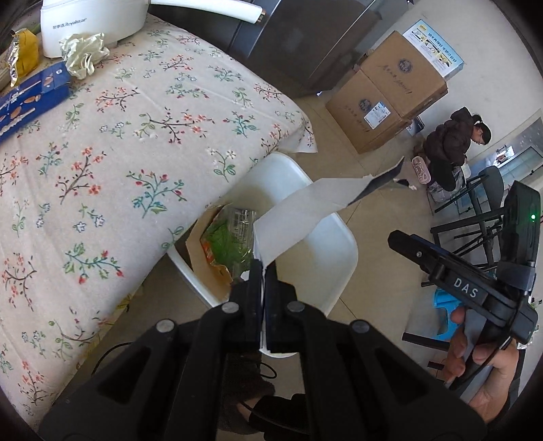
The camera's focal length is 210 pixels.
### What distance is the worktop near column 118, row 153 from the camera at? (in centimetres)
It's 15.1 centimetres away.

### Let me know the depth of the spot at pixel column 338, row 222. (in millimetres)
The spot at pixel column 338, row 222 sits about 310 millimetres away.

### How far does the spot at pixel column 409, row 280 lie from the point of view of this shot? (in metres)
The camera is 0.800 metres from the spot at pixel column 409, row 280.

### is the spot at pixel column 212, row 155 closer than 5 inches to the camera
No

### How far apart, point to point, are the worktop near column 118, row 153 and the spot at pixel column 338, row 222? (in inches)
It comes to 11.9 inches.

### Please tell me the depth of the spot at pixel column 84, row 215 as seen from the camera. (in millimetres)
Looks like 121 millimetres.

